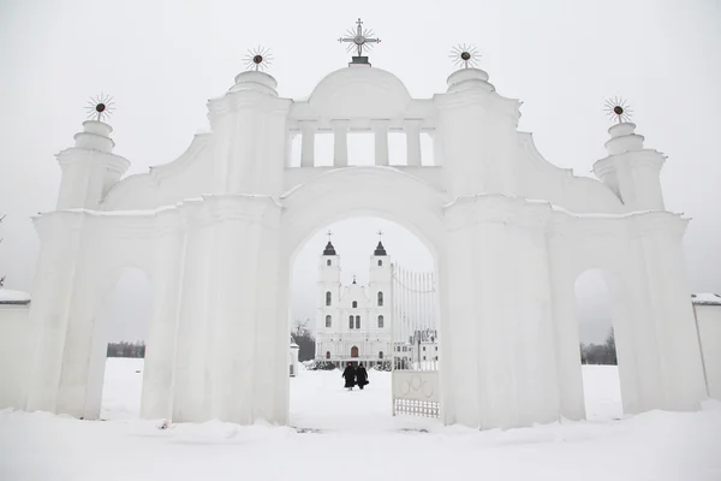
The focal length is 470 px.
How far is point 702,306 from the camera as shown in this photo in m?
11.6

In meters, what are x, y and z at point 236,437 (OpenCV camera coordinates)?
(-2.22, 3.51, 8.40)

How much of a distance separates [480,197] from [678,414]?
6.27m

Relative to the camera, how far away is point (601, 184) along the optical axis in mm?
12203

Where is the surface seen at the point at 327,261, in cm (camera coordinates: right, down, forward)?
(-372, 236, 5291)

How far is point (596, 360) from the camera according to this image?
56938 millimetres

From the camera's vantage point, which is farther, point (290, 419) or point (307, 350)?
point (307, 350)

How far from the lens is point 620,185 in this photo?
1232cm

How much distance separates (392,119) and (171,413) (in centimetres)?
815

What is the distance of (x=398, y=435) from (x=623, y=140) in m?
9.79

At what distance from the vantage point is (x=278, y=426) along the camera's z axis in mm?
9523

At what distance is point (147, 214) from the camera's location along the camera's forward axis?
11.4 metres

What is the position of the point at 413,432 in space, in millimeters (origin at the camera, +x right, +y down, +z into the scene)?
(1074, 3850, 9453)

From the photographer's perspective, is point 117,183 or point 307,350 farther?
point 307,350

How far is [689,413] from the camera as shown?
1020 cm

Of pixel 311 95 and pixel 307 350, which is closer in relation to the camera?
pixel 311 95

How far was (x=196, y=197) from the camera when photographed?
37.0 feet

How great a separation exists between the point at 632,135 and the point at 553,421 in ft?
26.0

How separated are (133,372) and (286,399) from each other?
2043cm

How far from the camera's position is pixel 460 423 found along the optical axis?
30.8 ft

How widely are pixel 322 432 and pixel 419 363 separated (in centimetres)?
299
